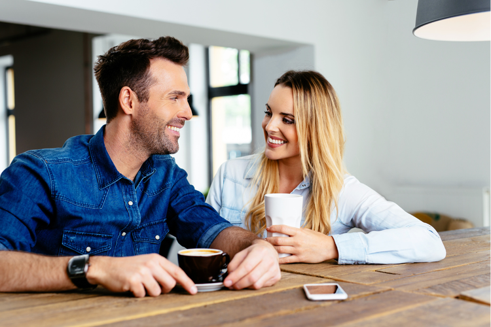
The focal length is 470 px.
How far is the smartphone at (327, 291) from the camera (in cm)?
96.4
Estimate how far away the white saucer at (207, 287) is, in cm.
98.4
